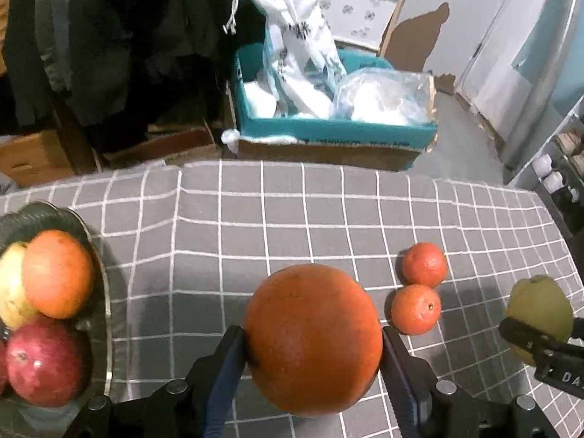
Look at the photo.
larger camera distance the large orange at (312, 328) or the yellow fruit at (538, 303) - the yellow fruit
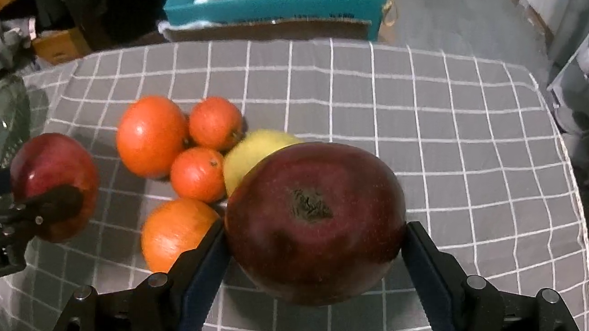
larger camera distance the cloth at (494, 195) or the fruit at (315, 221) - the cloth
